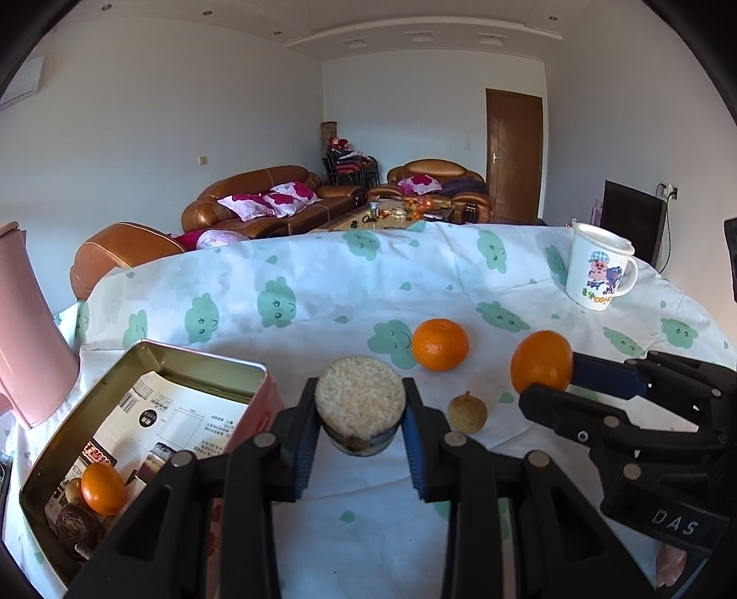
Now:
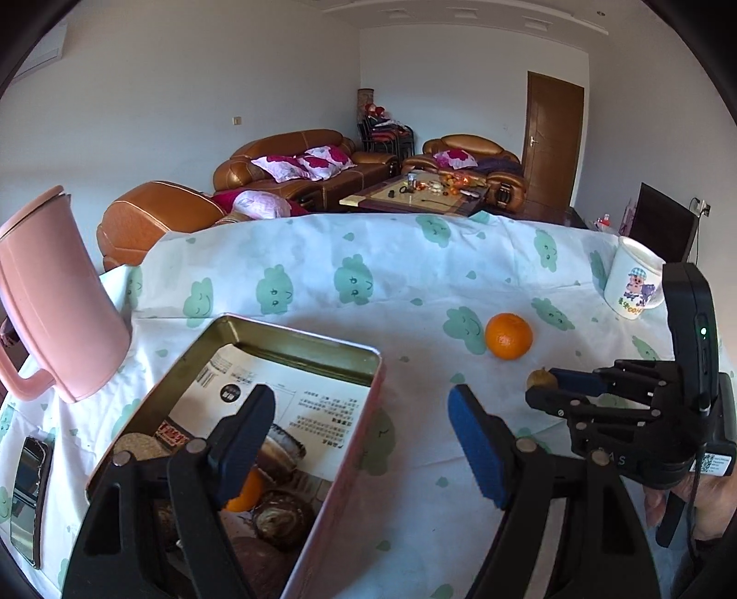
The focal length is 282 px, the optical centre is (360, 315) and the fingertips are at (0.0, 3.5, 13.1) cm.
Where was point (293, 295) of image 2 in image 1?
[219, 322]
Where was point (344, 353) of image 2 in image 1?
[249, 375]
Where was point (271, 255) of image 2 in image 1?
[200, 285]
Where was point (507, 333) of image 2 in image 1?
[434, 340]
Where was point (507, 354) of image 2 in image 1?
[437, 363]
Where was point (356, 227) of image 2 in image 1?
[279, 249]
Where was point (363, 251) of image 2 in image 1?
[286, 273]
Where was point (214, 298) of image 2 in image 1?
[148, 329]
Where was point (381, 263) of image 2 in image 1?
[305, 283]
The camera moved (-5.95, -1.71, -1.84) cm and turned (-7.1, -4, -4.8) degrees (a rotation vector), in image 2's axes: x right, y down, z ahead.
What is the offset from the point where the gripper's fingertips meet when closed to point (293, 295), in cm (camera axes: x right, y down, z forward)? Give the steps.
Same point in image 1: (219, 322)
Lens distortion: too large to triangulate
Depth ≈ 31.2 cm
Right of the camera ≈ -7.6 cm
Down from the camera ≈ -2.3 cm
Offset = (right, down, depth) - fingertips = (-7.6, -2.3, 31.2) - (0.0, 3.5, 13.1) = (-7.6, -5.8, 18.1) cm
Between the fingers? no
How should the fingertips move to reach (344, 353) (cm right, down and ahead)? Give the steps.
Same point in image 1: (249, 375)
Lens distortion: too large to triangulate
Depth ≈ 20.4 cm
Right of the camera = (x - centre x) × depth / focal length = (344 - 360) × 20.4 / 282 = -1.2 cm
Down from the camera = (y - centre y) × depth / focal length = (353 - 315) × 20.4 / 282 = 2.7 cm
Offset = (right, down, depth) - fingertips = (-1.2, 2.7, 20.4) - (0.0, 3.5, 13.1) = (-1.2, -0.8, 7.3) cm
Between the fingers? no
